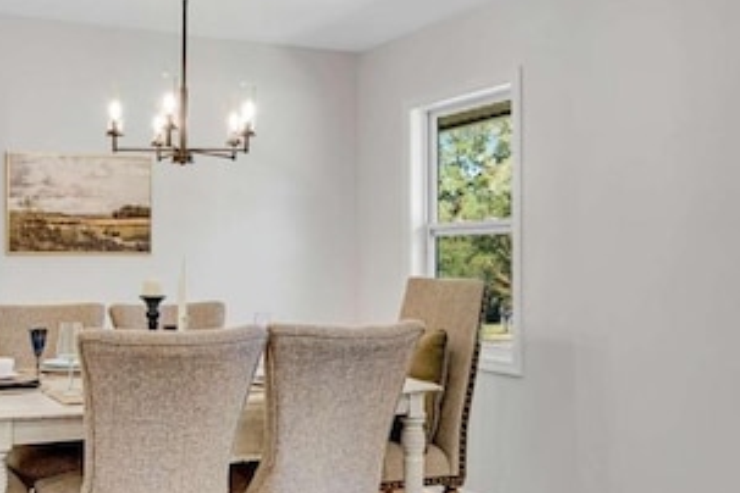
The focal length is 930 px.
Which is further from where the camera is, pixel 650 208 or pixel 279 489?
pixel 650 208

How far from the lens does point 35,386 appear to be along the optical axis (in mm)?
3042

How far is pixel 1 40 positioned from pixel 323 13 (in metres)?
1.64

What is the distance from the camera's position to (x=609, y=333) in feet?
13.0

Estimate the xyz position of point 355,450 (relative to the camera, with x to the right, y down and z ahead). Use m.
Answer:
(-0.05, 0.63, 2.91)

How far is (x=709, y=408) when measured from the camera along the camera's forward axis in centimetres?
355

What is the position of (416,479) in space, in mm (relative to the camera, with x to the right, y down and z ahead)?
(152, 825, 3357)

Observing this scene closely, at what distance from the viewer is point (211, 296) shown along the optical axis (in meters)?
5.06

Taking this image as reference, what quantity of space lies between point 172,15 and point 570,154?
6.75ft

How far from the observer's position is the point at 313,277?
544 centimetres

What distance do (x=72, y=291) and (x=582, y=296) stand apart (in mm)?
2452

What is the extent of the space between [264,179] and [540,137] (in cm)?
167

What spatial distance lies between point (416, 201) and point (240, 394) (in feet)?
9.09

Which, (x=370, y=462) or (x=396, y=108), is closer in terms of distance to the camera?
(x=370, y=462)

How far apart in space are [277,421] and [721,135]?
1915mm

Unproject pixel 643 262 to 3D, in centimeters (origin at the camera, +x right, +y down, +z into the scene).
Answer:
(103, 6, 382)

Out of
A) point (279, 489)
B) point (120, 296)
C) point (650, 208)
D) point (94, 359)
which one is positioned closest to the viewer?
point (94, 359)

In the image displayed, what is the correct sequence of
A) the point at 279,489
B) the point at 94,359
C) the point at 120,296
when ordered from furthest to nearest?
the point at 120,296 → the point at 279,489 → the point at 94,359

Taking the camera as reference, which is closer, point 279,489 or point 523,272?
point 279,489

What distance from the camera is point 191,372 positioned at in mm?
2416

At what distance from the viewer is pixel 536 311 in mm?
4334

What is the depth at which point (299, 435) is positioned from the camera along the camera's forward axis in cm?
278

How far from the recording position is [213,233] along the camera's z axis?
5098mm
